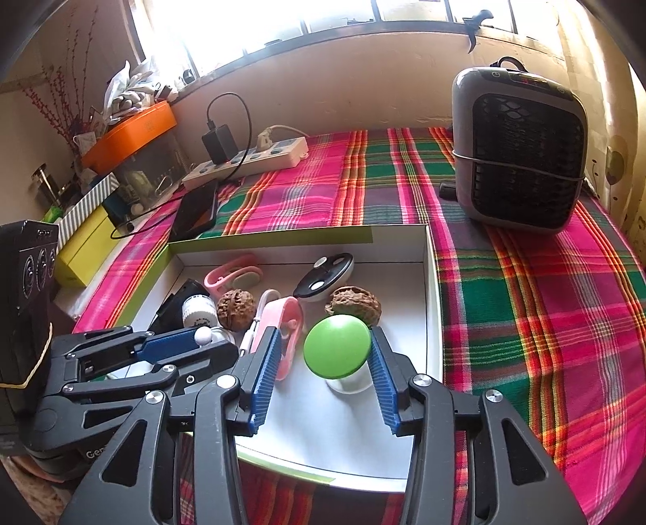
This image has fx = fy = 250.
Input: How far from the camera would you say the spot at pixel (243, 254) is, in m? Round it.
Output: 0.21 m
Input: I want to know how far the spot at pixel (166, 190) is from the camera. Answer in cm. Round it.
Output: 49 cm
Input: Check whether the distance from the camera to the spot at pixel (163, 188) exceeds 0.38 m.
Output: yes
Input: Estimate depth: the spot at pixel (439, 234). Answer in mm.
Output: 186 mm
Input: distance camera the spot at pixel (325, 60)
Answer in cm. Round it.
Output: 34 cm
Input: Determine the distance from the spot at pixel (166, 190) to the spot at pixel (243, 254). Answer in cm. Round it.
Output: 45 cm
